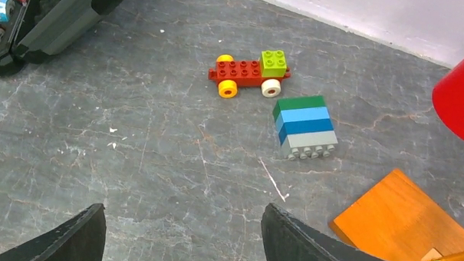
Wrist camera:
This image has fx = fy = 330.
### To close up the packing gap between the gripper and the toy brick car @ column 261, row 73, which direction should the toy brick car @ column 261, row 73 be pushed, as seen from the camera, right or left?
left

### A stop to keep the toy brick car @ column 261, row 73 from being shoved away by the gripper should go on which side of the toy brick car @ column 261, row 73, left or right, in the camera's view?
right

